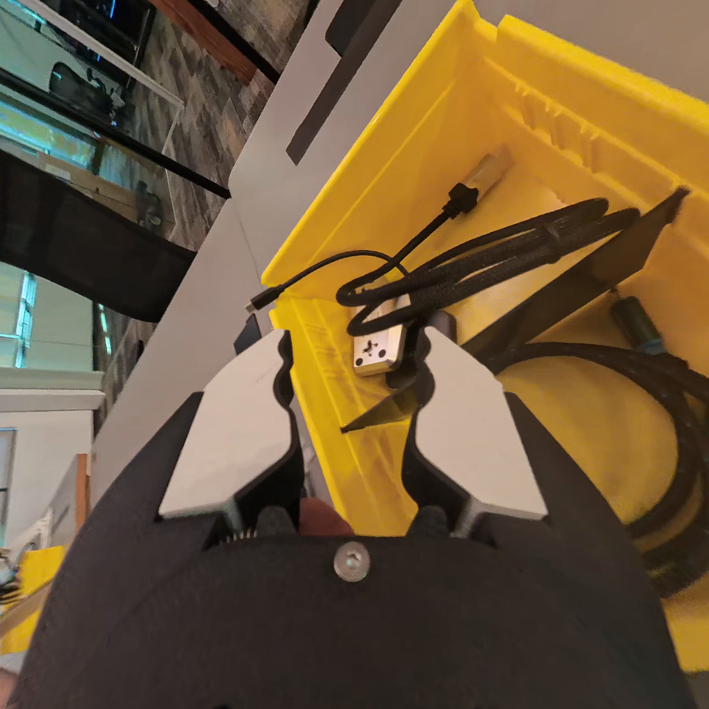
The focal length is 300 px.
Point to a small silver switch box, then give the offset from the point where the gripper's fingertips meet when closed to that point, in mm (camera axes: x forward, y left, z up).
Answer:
(377, 351), offset (92, -18, -8)

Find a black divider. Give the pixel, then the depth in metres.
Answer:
(575, 284), 0.144 metres

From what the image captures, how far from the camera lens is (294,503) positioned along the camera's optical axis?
118 mm

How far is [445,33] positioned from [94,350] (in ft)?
19.878

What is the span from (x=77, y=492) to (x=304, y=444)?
4.182 ft

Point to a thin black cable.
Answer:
[346,253]

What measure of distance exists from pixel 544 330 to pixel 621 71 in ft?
0.423

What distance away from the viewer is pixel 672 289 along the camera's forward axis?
0.160 meters

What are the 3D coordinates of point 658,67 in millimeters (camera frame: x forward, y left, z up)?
(178, -182, 172)

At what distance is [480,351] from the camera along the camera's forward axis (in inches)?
6.77

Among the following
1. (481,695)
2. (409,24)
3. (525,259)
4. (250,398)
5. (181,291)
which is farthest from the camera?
(181,291)

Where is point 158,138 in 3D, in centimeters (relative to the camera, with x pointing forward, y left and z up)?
(363.4, 239.7, 264.1)

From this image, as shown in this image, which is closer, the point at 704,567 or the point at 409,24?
the point at 704,567

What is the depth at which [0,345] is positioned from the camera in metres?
3.922

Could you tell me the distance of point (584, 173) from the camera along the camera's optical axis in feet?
0.515

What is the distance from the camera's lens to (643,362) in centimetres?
14.7

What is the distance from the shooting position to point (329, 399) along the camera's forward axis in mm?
217

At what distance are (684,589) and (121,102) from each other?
7.431 metres

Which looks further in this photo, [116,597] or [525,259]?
[525,259]

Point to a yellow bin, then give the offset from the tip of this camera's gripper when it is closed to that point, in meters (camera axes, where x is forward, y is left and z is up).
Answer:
(383, 161), offset (0.065, -0.020, 0.125)

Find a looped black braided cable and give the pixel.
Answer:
(479,268)

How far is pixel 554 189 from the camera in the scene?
0.200 metres
